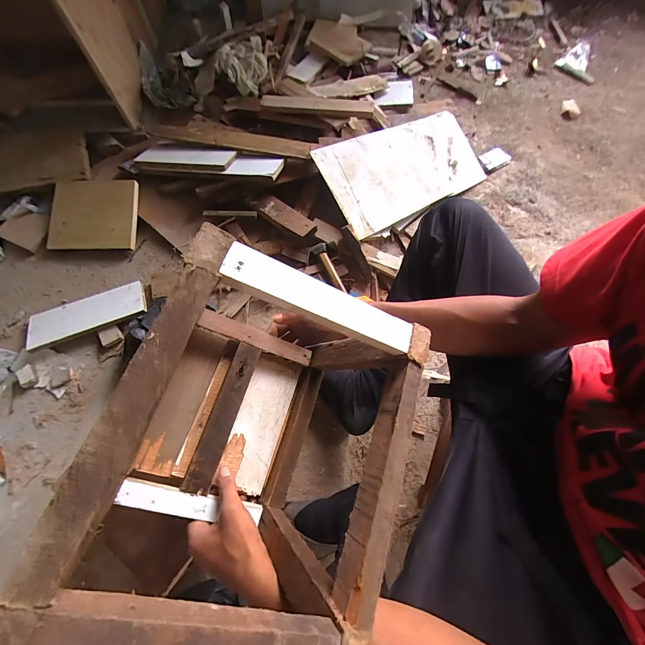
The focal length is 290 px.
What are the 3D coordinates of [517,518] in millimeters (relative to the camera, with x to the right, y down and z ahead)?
(211, 212, 315)

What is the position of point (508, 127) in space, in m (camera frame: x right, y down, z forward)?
(0.694, -0.730, 1.088)

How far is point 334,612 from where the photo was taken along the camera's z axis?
0.206 meters

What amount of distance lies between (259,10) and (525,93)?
1.023 m

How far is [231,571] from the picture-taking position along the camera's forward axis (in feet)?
0.986

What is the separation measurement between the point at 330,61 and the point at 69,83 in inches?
32.80

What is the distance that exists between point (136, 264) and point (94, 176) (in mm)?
330

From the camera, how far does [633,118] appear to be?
112.3 centimetres

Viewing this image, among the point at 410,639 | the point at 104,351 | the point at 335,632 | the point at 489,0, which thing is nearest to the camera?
the point at 335,632

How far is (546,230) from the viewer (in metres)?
0.927

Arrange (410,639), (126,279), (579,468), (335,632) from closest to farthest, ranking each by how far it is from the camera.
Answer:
1. (335,632)
2. (410,639)
3. (579,468)
4. (126,279)

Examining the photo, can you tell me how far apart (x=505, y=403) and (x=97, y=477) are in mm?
429

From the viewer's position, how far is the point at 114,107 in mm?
865

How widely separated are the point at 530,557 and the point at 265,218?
0.819 metres

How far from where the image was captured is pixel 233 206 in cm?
83.0

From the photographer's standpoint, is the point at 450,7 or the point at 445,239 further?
the point at 450,7

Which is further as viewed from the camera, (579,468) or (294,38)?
(294,38)

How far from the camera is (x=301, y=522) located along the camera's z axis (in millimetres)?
538

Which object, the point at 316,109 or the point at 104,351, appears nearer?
the point at 104,351

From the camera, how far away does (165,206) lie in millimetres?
818

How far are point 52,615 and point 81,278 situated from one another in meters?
0.850

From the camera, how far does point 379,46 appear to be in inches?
44.01

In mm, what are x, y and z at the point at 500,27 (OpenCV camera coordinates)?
(859, -1424, 1404)
